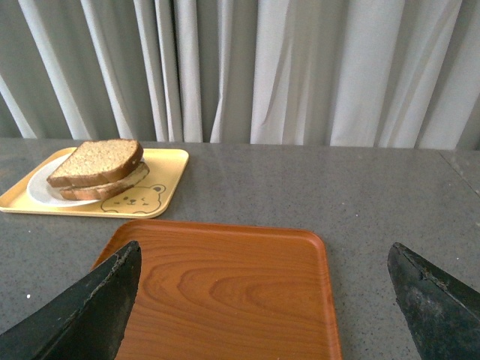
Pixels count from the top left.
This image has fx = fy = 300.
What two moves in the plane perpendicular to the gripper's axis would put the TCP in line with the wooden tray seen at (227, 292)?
The gripper should go 2.4 centimetres left and 22.7 centimetres down.
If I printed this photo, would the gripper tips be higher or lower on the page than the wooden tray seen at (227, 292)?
In the photo, the gripper tips appear higher than the wooden tray seen at (227, 292).
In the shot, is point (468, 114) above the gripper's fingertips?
Yes.
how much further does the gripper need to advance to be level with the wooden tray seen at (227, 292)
Estimated 17.2 centimetres.
